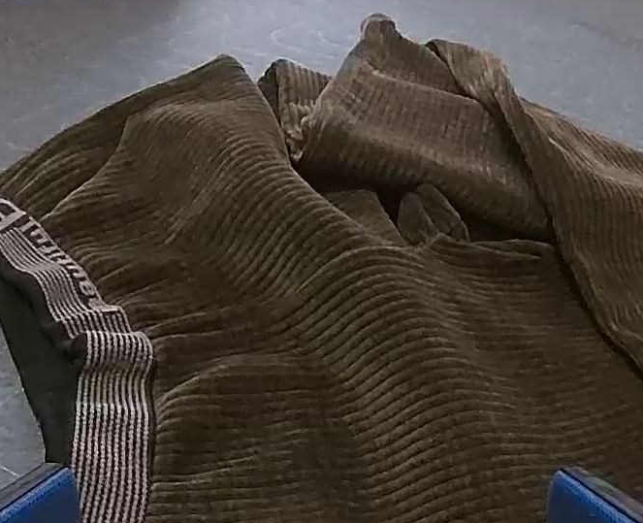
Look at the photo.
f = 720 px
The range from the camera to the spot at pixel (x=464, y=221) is 47.7 centimeters.
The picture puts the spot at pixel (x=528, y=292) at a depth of 45.2 centimeters.
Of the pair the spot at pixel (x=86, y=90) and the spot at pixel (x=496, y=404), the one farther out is the spot at pixel (x=86, y=90).
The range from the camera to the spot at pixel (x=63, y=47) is 66.4 centimeters.
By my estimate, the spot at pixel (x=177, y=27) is 72.5 centimeters from the camera.
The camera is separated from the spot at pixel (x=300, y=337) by 38.7 centimeters.
